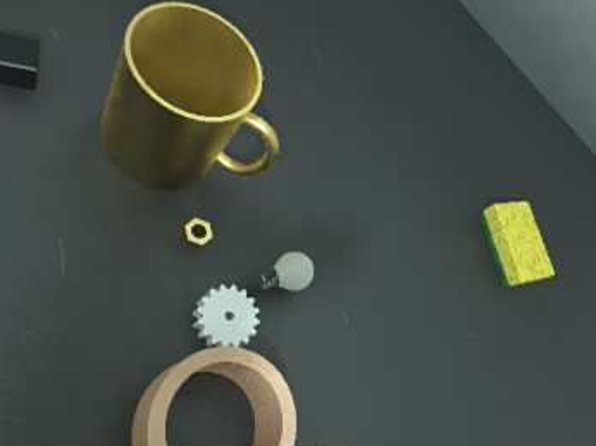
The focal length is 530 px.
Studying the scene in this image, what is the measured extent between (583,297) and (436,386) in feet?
0.868

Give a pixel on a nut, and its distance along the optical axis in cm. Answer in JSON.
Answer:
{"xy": [192, 238], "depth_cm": 40.5}

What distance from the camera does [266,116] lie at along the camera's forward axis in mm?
494

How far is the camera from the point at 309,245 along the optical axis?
0.462m

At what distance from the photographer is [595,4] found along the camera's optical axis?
2.053 feet

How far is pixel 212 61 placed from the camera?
1.327ft

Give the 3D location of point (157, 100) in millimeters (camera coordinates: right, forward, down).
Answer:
(-84, 325, -74)

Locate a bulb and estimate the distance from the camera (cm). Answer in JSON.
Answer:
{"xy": [288, 272], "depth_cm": 41.3}

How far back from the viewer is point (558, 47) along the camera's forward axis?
2.231ft

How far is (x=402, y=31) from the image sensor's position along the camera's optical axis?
0.635 metres

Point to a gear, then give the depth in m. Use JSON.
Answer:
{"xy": [217, 314], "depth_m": 0.389}

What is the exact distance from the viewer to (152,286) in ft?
1.276

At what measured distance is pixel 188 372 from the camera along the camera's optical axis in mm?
330

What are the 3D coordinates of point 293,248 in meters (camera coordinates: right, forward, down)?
(-0.003, 0.454, 0.022)

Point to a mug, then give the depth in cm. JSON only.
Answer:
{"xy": [192, 81], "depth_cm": 43.1}
